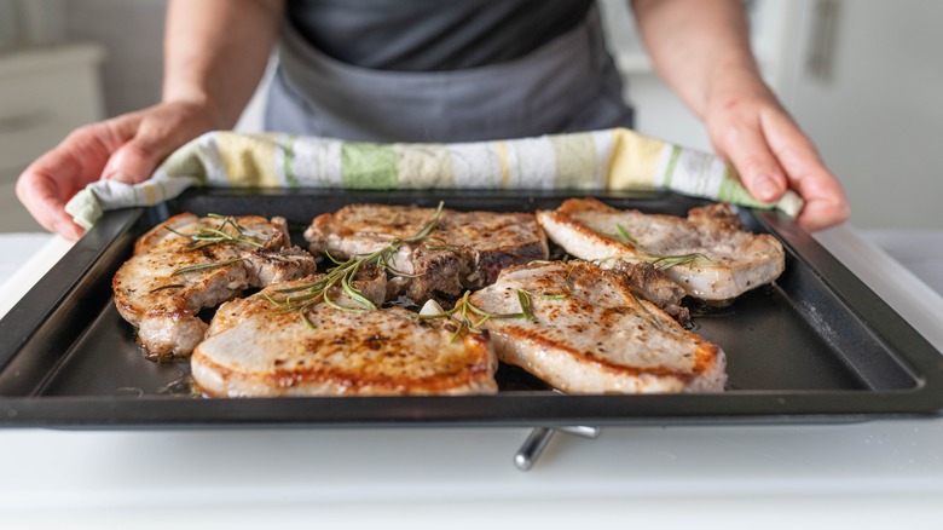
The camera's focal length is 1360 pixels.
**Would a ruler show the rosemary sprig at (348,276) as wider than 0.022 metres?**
Yes

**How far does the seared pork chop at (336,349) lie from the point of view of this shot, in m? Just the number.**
0.581

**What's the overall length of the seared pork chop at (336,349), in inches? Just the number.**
4.9

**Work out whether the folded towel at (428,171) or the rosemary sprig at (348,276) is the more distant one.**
folded towel

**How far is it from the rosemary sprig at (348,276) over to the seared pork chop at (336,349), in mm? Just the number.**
78

